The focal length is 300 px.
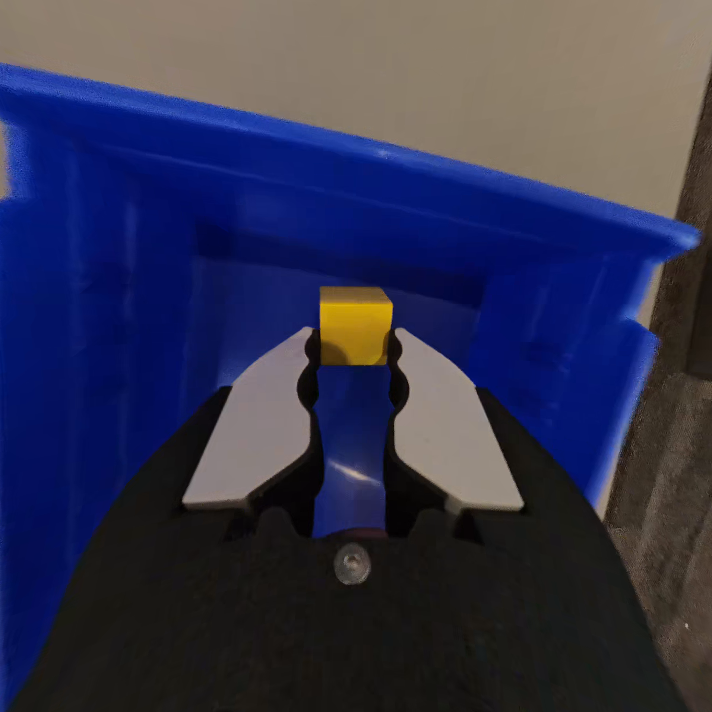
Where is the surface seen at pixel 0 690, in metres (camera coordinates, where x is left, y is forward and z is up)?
(0.132, 0.111, -0.125)

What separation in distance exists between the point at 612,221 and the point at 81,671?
0.15m

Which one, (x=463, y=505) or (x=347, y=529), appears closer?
(x=463, y=505)

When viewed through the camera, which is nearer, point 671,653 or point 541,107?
point 541,107

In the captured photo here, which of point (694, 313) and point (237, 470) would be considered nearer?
point (237, 470)

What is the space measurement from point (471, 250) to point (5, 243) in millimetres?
167

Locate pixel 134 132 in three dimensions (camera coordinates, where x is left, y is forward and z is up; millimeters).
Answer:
(68, 92, 68)

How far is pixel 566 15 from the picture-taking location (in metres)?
0.17

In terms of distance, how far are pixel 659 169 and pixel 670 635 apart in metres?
1.91

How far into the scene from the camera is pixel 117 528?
5.7 cm

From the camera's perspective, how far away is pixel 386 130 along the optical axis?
6.97 inches

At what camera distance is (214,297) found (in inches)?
7.37

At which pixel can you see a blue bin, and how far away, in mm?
[114, 269], 127 mm

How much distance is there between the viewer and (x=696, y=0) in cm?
17.2

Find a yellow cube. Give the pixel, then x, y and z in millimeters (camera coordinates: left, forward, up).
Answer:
(354, 325), at (0, 126, 12)

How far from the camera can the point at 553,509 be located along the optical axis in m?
0.06

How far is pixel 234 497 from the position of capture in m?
0.06

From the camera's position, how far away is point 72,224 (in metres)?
0.11

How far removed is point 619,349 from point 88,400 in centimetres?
20.9
